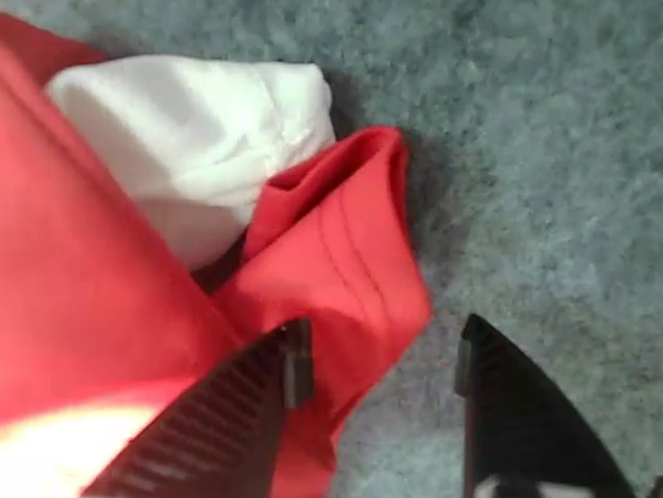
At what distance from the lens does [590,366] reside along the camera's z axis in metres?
0.162

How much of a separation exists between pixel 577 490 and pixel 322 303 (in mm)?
68

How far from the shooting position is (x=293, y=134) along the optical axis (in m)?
0.118

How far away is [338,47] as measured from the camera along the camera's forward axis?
0.383 feet

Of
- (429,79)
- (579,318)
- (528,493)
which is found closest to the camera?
(528,493)

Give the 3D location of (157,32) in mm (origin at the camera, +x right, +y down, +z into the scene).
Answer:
(-36, -44, 113)

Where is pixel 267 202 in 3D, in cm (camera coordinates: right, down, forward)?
(-1.4, -1.0, 12.2)

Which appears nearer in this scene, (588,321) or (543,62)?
(543,62)

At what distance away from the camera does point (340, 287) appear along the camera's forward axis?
0.419ft

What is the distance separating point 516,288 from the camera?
0.486 ft

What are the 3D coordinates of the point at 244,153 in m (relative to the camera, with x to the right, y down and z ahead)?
(-0.018, -0.020, 0.115)

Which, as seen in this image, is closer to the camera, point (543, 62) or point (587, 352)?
point (543, 62)

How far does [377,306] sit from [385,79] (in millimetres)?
51

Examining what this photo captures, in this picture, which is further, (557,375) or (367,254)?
(557,375)

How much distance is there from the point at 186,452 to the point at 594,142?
112mm

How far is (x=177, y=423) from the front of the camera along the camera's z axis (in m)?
0.096

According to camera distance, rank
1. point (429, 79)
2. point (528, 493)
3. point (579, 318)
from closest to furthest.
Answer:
point (528, 493), point (429, 79), point (579, 318)

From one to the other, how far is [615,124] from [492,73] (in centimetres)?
3.4

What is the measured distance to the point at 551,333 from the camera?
0.156 m

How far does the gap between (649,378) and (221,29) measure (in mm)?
154

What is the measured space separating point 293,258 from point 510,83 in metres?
0.063

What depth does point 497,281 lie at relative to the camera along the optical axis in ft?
0.481

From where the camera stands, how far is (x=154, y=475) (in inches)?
3.33
